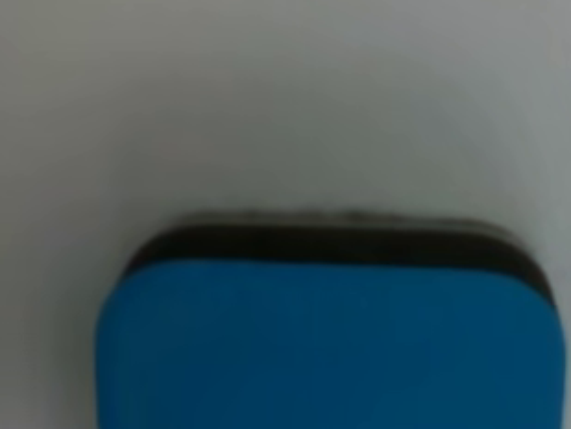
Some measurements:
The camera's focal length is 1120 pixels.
Operator: The point at (427,294) closer than 8 cm to the lens? Write 1 for yes and 0 for no.
Robot: 0
Operator: What distance is the point at (346,200) from the camera at? Give it in cm. Reply in plain English.
Robot: The point at (346,200) has a depth from the camera of 12.3 cm.
Operator: So how far away from us is the point at (466,328) in this picture? Give it in cm. Reply in plain English.
Robot: Along the camera's viewing axis, the point at (466,328) is 11.3 cm out.
